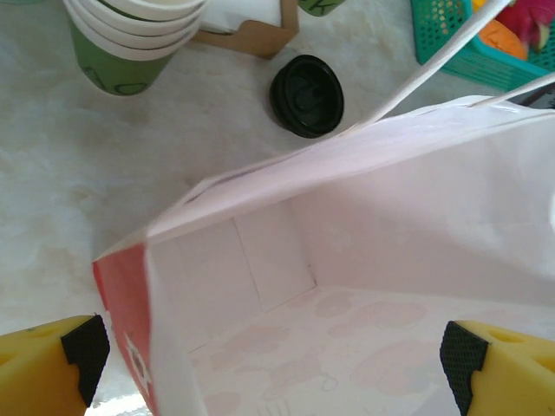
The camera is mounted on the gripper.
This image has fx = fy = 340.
The camera depth at the surface at (532,18) is twenty-three inches.
Along the camera's viewing axis, the surface at (167,59) is ten inches out.
Out of the surface at (486,55) and the surface at (191,22), closest to the camera is the surface at (191,22).
